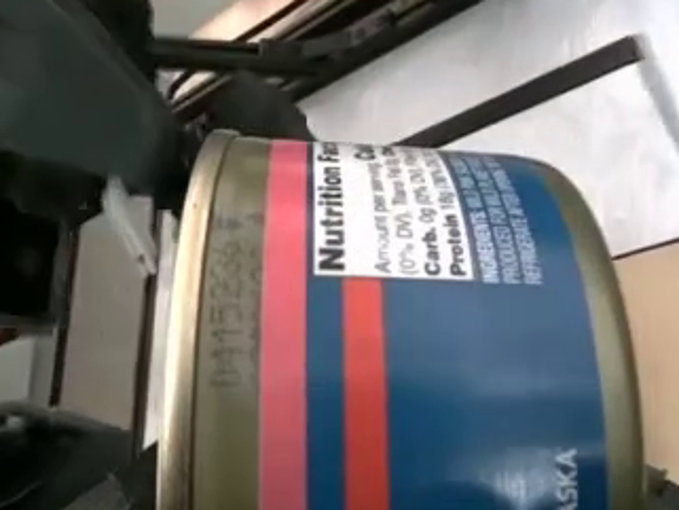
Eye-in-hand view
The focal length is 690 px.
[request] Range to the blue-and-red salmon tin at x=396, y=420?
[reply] 5.8 cm
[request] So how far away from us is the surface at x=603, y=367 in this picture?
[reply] 6.4 cm
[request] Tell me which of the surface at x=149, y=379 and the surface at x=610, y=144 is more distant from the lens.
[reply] the surface at x=149, y=379
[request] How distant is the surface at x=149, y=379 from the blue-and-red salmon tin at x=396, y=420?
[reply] 60.3 cm
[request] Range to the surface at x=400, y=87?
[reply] 55.4 cm
